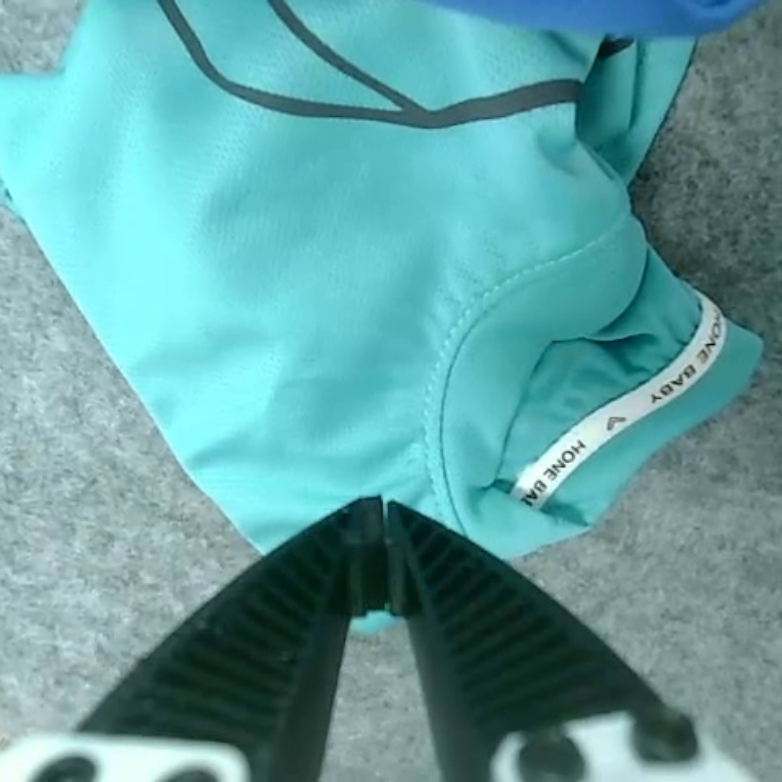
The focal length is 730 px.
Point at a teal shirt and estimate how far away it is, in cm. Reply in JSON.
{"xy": [284, 263], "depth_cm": 15.8}
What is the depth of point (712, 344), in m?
0.174
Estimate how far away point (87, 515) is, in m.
0.219
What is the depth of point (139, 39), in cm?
14.5
